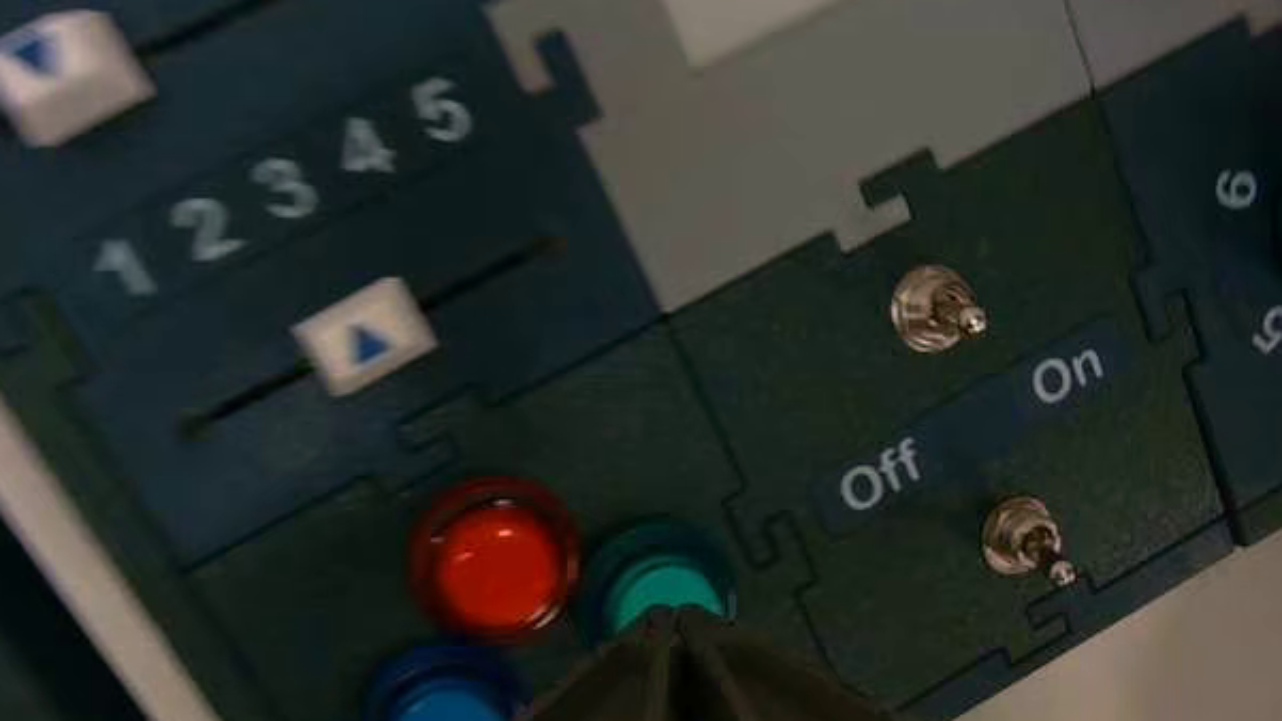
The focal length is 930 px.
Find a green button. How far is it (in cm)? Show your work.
Location: (666, 581)
Edges: (606, 597), (712, 582)
Span in pixels = √((712 − 606)² + (597 − 582)²) = 107 px
Actual span ≈ 2.0 cm
Depth = focal length × actual span ÷ span in pixels = 930 × 2.0 ÷ 107 = 17.4 cm
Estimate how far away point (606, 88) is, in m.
0.17
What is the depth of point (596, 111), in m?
0.17
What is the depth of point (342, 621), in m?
0.17
